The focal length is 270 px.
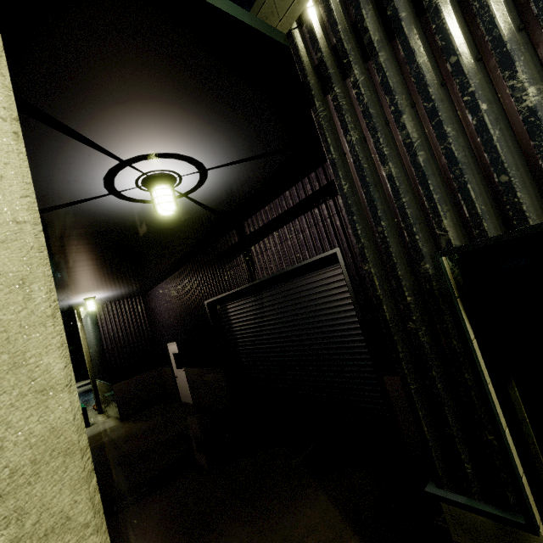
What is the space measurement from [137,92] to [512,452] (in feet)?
11.2

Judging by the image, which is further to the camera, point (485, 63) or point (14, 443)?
point (485, 63)

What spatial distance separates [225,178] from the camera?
12.8 feet

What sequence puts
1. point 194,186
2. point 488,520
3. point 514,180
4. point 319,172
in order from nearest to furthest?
1. point 514,180
2. point 488,520
3. point 194,186
4. point 319,172

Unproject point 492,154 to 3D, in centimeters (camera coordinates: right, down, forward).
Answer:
(109, -57, 134)

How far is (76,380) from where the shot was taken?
130 ft

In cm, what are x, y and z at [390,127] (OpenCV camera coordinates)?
(73, -88, 167)

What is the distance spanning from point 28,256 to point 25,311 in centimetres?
17

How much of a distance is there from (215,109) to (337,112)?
1.23 meters

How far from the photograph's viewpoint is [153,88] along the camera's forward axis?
2.13 metres

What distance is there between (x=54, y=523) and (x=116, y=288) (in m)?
9.69

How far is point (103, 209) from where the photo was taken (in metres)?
3.76

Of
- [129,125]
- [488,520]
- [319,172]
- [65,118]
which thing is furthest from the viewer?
[319,172]

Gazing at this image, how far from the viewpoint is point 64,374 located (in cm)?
83

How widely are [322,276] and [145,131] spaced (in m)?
3.63

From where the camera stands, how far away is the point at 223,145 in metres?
3.11

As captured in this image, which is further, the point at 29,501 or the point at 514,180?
the point at 514,180

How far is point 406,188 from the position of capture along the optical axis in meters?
1.65

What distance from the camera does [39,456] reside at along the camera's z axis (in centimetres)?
75

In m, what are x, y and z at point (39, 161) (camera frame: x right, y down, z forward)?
(-2.16, -1.02, 2.53)

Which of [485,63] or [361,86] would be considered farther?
[361,86]

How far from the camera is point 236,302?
7480 millimetres

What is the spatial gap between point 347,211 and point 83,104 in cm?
217
